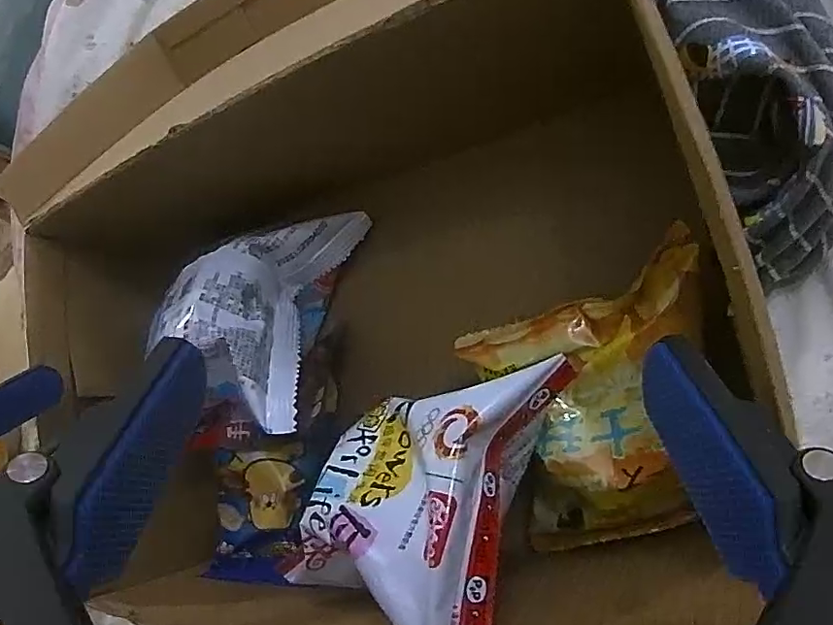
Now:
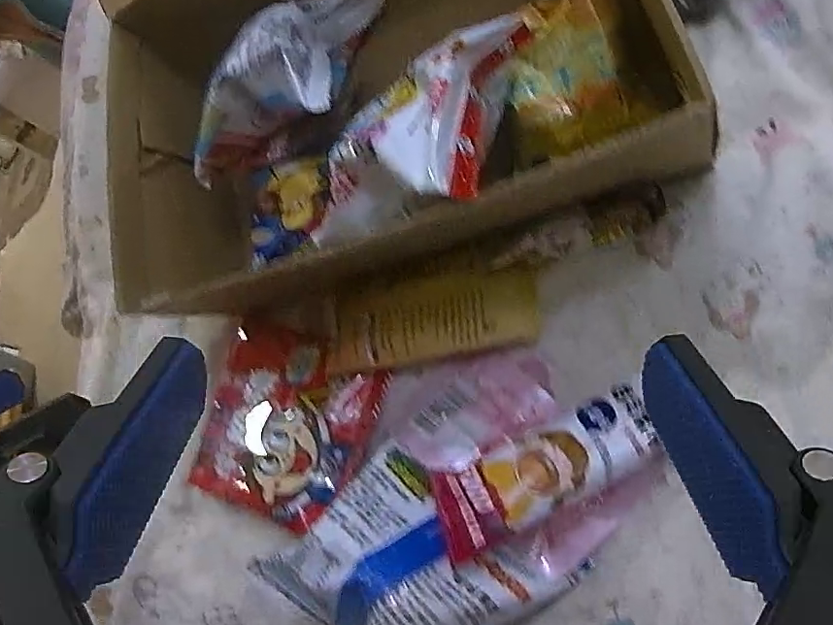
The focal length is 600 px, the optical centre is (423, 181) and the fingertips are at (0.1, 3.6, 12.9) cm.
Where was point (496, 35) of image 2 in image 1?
[525, 391]
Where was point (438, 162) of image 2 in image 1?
out of view
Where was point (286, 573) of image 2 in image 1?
out of view
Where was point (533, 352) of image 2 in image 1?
out of view
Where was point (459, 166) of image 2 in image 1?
out of view
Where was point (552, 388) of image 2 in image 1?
out of view
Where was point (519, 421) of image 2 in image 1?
out of view
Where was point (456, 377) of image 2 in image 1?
out of view
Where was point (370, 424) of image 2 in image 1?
out of view
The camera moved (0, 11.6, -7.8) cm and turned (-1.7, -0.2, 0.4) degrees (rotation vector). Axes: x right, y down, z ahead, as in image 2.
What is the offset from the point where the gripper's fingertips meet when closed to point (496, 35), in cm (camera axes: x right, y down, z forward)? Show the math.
Match in image 1: (525, 391)
Lens distortion: small
With the camera's turn undone = (525, 391) rotated by (1.7, 0.2, -0.4) degrees = (528, 371)
Disparity in y = 371 − 35 = 336 px
Pixels from centre = 371 − 181 = 190 px
Depth = (focal length × move down − pixels from centre × move ahead) / disparity = (600 × 11.6 − 190 × (-7.8)) / 336 = (6960 − (-1482)) / 336 = 8442 / 336 = 25.1 cm
Right of the camera ≈ 3.1 cm
Down from the camera ≈ -6.3 cm
Offset = (right, down, depth) − fingertips = (3.1, -6.3, 25.1) − (0.1, 3.6, 12.9) = (3.0, -9.9, 12.2) cm
Between the fingers? no
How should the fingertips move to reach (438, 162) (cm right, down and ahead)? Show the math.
Match in image 1: out of view, so can't triangulate
Depth ≈ 20.2 cm
Right of the camera = (x − centre x) × depth / focal length = (438 − 423) × 20.2 / 600 = 0.5 cm
Down from the camera = (y − centre y) × depth / focal length = (162 − 181) × 20.2 / 600 = -0.6 cm
Offset = (right, down, depth) − fingertips = (0.5, -0.6, 20.2) − (0.1, 3.6, 12.9) = (0.4, -4.2, 7.3) cm
Between the fingers? no
